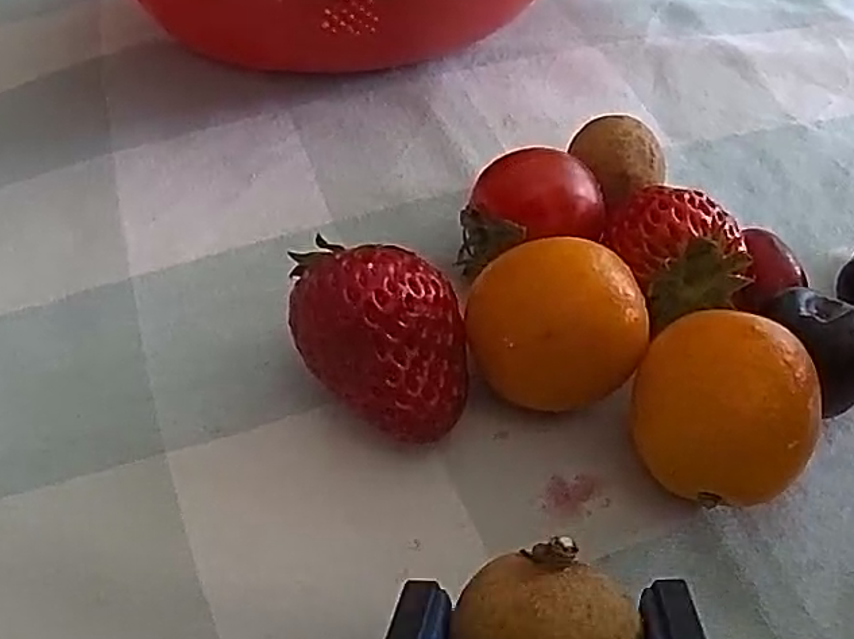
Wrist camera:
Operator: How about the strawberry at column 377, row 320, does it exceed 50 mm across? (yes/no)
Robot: no
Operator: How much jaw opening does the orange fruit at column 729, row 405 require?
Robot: about 36 mm
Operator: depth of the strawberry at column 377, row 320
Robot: about 152 mm
